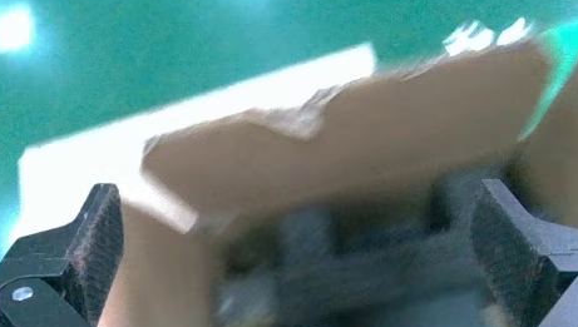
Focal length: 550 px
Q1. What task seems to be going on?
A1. The gripper seems to be reaching into an open cardboard box to pick or place something.

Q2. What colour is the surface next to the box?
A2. Green

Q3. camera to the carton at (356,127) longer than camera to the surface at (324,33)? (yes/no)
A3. No

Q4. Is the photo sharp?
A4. No, it is quite blurry, apparently from motion.

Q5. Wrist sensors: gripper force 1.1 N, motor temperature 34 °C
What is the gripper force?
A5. 1.1 N

